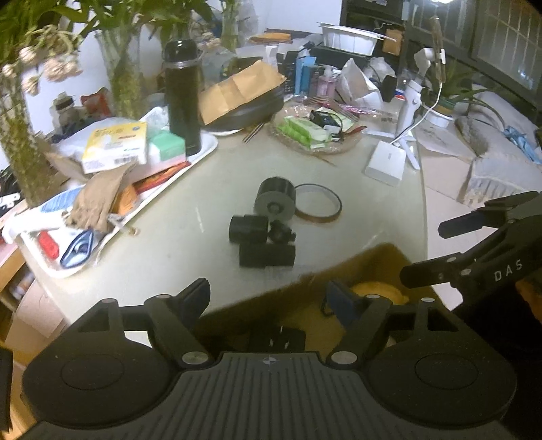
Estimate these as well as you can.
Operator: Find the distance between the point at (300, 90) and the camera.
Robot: roughly 0.774 m
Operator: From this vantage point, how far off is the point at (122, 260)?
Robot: roughly 0.311 m
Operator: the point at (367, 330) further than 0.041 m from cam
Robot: yep
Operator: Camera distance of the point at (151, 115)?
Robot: roughly 0.439 m
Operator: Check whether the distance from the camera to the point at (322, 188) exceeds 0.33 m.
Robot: yep
